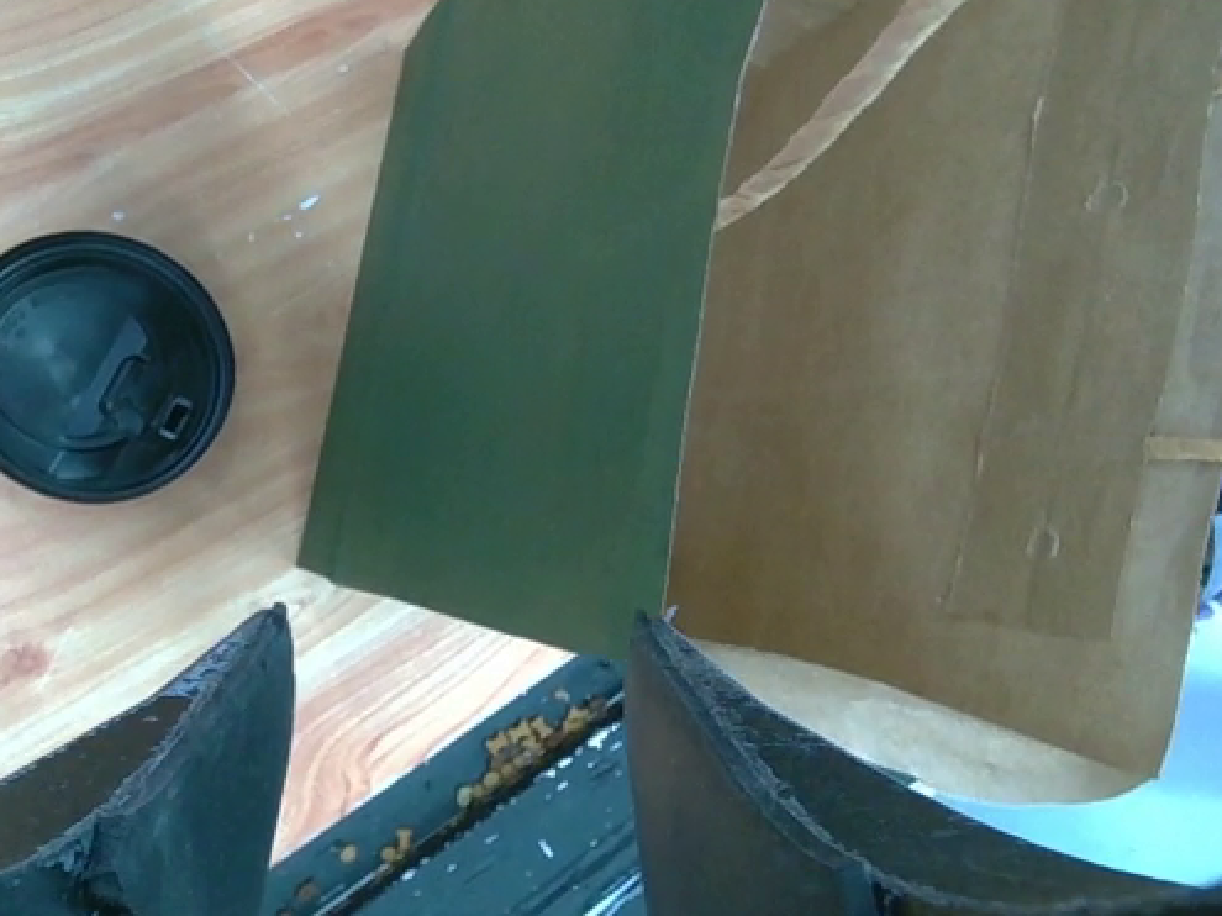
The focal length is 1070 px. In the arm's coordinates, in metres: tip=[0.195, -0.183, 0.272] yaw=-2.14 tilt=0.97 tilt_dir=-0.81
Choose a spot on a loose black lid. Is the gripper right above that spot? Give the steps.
Loose black lid: at (90, 366)
Spot straight below the gripper: (221, 572)
Error right in the image ≈ -0.049 m
Error up in the image ≈ 0.071 m
Image right, in the arm's axes = (cos(yaw), sin(yaw)) = (cos(-2.14), sin(-2.14)) = (-0.539, -0.842)
Image up, in the arm's axes = (-sin(yaw), cos(yaw)) = (0.842, -0.539)
Move = error right × image right + error up × image up = -0.049 × (-0.539, -0.842) + 0.071 × (0.842, -0.539) = (0.086, 0.003) m
Target = tip + move = (0.195, -0.183) + (0.086, 0.003) = (0.281, -0.180) m
Distance to move = √(0.086² + 0.003²) = 0.086 m
Lined up (within 0.02 m)? 0.086 ≥ 0.02, so no
